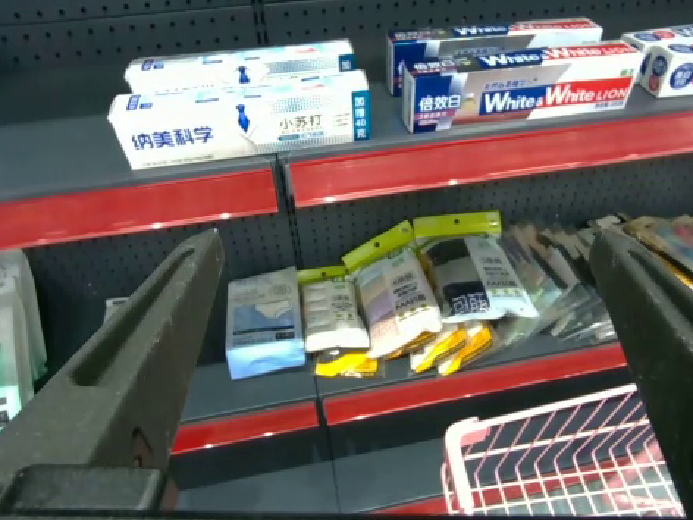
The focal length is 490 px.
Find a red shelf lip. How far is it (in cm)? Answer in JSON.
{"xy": [350, 177], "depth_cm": 43.6}
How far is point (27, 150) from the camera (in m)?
0.459
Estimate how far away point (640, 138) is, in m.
0.474
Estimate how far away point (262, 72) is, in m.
0.465
